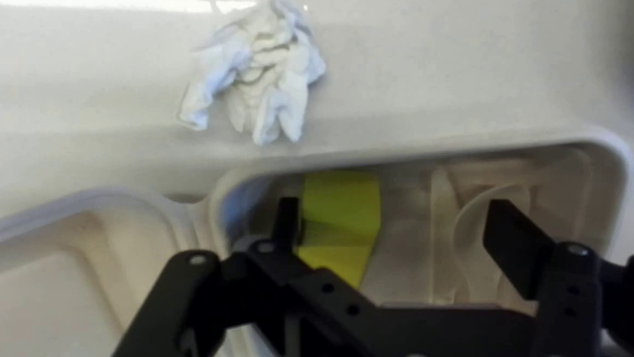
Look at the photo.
Straight-line distance, the spot at (508, 264) to the bench located at (454, 64): 76 mm.
The distance from the camera to the bench located at (454, 64) is 148 mm.
The direct distance between the spot at (258, 352) and the takeaway food container located at (406, 254) works out to 79 mm.
The segment joining the spot at (16, 246) and the spot at (95, 93) has a length of 62 mm.
The takeaway food container located at (406, 254) lies at roughly 183 mm from the camera.
The spot at (258, 352) lies at roughly 175 mm from the camera.
Along the camera's viewing axis, the spot at (558, 198) is 154 mm out.
